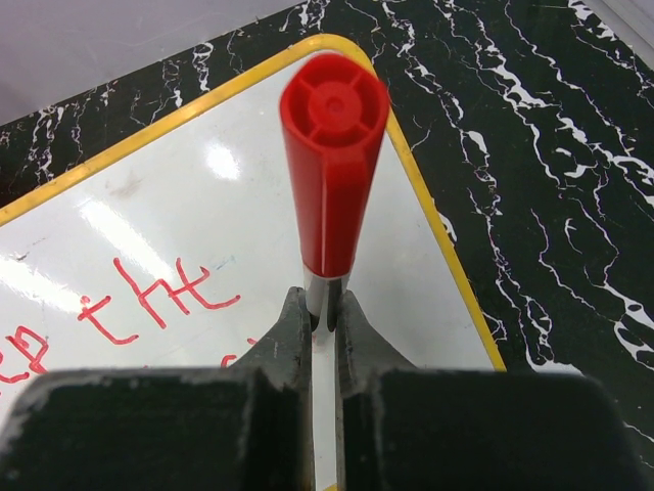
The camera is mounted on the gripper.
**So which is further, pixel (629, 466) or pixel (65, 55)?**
pixel (65, 55)

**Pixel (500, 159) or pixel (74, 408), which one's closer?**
pixel (74, 408)

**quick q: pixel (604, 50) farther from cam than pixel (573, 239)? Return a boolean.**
True

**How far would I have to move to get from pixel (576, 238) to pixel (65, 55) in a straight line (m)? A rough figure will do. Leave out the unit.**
0.56

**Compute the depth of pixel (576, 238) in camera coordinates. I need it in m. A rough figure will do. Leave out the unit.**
0.28

